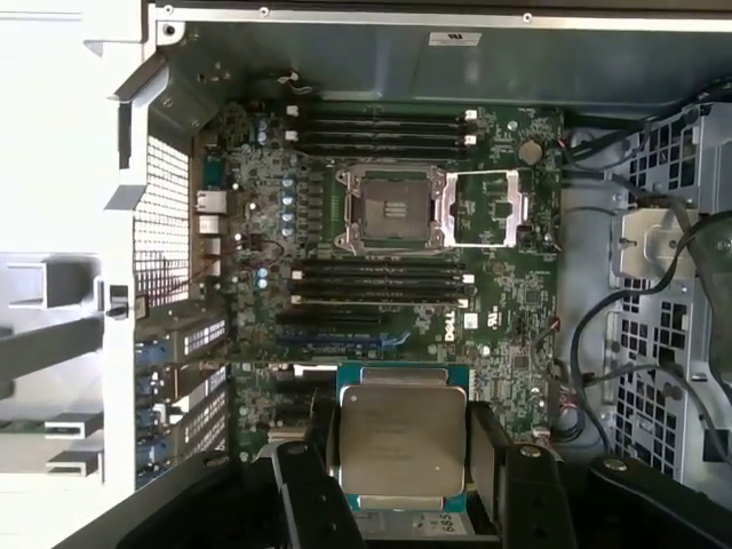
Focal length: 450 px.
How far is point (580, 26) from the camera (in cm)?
23.6
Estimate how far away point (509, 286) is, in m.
0.395
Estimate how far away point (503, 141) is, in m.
0.387
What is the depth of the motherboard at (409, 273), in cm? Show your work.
True span ~ 28.9 cm
Endpoints: (223, 279), (556, 270)
Span in pixels = sqrt((556 - 223)**2 + (279 - 270)**2) = 333 px
Distance from the camera = focal length * true span / span in pixels = 450 * 28.9 / 333 = 39.1 cm
